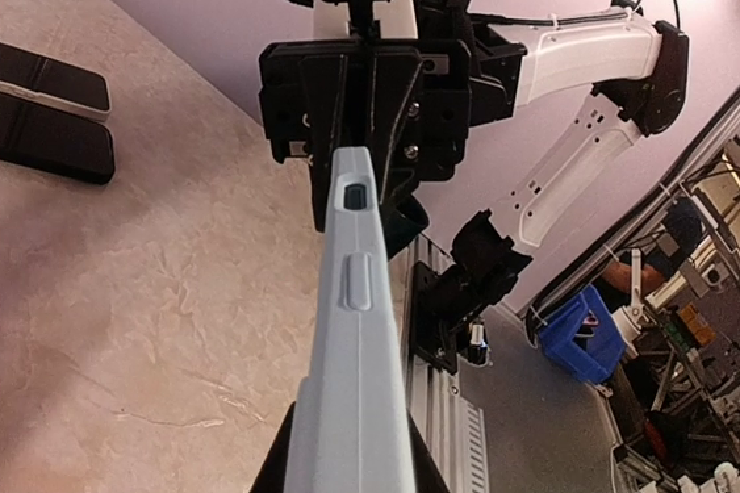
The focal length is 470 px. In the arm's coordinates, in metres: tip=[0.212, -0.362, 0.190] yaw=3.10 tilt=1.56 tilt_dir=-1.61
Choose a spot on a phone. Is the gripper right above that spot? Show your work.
Phone: at (15, 71)
Spot straight below the gripper: below the image
Gap right in the image: about -0.259 m
Gap up in the image: about 0.302 m
Image right, in the arm's axes = (cos(yaw), sin(yaw)) = (cos(3.10), sin(3.10)) = (-0.999, 0.042)
Image up, in the arm's axes = (-sin(yaw), cos(yaw)) = (-0.042, -0.999)
Move = gap right * image right + gap up * image up = -0.259 * (-0.999, 0.042) + 0.302 * (-0.042, -0.999) = (0.246, -0.313) m
Goal = tip + move = (0.212, -0.362) + (0.246, -0.313) = (0.458, -0.675) m
Length of the move = sqrt(0.246^2 + (-0.313)^2) = 0.398 m
Lined up (within 0.02 m)? 0.398 >= 0.02, so no
